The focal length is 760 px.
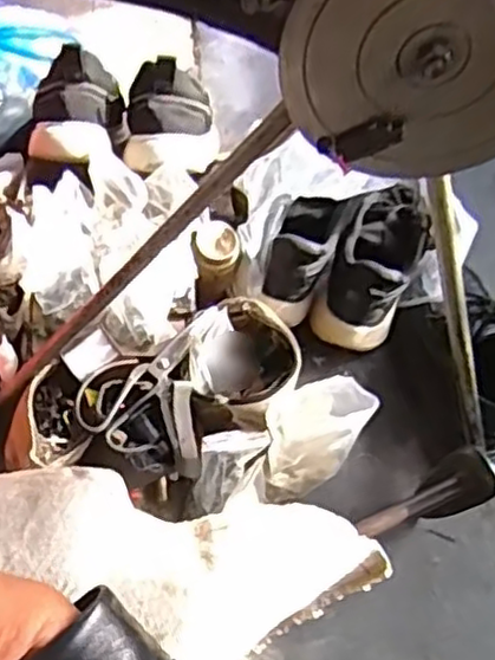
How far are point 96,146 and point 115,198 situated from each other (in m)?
0.049

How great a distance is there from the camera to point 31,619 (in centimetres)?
23.7

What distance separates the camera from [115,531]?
34.2 centimetres

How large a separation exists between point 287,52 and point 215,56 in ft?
1.888

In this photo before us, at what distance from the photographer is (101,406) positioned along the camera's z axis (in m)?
0.727

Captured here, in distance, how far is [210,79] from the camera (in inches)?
40.68

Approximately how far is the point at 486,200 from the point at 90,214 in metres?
0.476

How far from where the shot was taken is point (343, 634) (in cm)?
72.9

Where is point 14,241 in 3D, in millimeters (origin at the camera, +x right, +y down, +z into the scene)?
(-220, -80, 729)

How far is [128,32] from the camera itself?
104.6 centimetres

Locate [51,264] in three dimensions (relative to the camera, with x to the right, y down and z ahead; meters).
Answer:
(-0.189, -0.059, 0.740)

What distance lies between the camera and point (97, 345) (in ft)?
2.403

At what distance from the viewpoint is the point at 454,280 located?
646 mm

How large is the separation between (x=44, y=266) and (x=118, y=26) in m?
0.428

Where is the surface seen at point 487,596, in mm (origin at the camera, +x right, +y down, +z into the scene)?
(239, 270, 777)

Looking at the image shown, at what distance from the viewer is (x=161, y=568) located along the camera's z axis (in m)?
0.336
